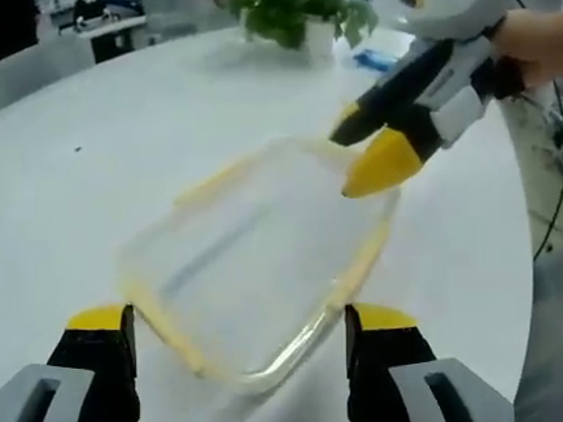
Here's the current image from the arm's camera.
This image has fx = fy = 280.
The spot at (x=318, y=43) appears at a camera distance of 55.5 centimetres.
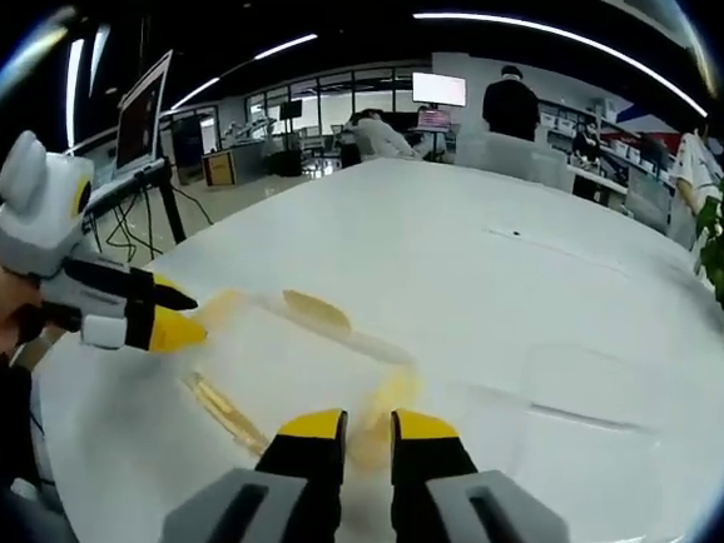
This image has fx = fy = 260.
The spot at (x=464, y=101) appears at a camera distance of 215.8 centimetres.
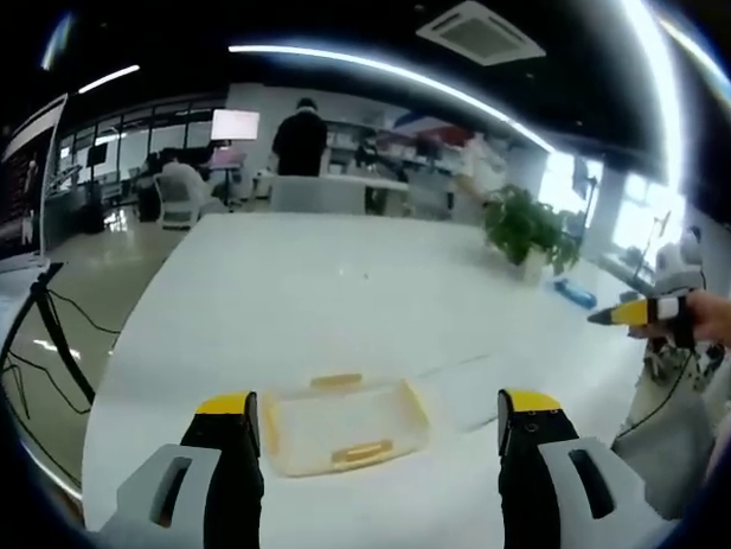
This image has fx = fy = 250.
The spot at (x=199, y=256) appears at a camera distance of 56.9 centimetres.
